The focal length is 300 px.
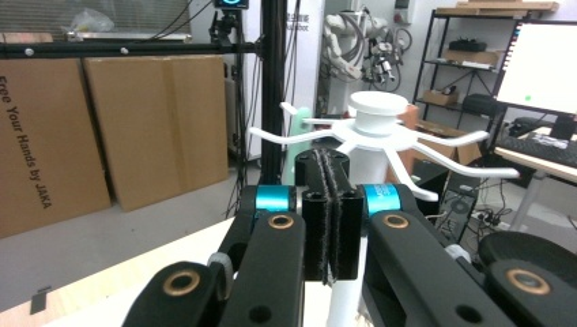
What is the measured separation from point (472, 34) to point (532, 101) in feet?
5.480

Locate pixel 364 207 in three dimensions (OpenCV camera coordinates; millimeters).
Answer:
(21, 12, 82)

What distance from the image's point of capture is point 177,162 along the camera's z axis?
194.5 centimetres

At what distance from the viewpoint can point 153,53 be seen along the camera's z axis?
1.047 metres

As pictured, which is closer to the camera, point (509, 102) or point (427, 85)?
point (509, 102)

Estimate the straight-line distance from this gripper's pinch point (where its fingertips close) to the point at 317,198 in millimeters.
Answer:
30

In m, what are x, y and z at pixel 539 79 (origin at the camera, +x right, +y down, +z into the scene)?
(1.074, -0.356, 1.257)

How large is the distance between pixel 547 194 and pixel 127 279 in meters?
1.884

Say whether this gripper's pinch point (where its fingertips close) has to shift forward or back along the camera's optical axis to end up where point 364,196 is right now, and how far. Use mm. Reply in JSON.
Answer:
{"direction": "back", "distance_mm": 28}

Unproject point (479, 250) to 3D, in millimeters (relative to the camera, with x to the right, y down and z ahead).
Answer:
(678, 310, 1042)

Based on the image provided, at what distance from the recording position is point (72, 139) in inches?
62.98

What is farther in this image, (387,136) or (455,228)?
(455,228)

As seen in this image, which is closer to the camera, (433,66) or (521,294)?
(521,294)

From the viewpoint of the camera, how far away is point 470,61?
8.233ft

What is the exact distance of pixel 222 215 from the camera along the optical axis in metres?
1.850

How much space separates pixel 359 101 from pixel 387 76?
2948mm

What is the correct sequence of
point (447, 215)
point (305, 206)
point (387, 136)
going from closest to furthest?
1. point (305, 206)
2. point (387, 136)
3. point (447, 215)

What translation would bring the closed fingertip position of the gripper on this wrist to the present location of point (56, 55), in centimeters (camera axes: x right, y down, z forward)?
(-71.3, -33.2, 77.6)

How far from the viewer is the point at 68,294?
1.791 ft

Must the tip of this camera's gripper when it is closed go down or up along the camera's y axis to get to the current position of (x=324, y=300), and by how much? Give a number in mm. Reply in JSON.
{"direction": "down", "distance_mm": 248}

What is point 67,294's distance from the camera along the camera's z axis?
54.6 cm

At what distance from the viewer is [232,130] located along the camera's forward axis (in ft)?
7.389

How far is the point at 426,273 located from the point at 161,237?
1801 mm

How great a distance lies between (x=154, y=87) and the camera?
1689mm

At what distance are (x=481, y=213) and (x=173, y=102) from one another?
2.035 m

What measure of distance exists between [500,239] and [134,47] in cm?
144.4

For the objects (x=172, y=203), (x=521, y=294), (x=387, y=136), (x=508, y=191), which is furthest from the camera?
(x=508, y=191)
